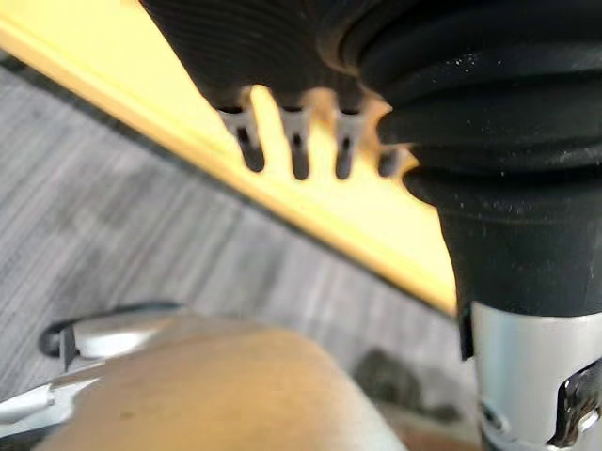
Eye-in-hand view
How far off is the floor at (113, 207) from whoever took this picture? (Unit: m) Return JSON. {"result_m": 0.456}
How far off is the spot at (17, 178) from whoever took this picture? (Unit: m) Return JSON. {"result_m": 0.404}
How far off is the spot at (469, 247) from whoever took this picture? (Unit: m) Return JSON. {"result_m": 0.069}
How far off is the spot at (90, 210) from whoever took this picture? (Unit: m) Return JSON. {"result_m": 0.441}
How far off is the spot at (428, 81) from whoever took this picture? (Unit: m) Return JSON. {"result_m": 0.055}
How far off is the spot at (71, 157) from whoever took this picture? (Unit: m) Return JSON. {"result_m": 0.441}
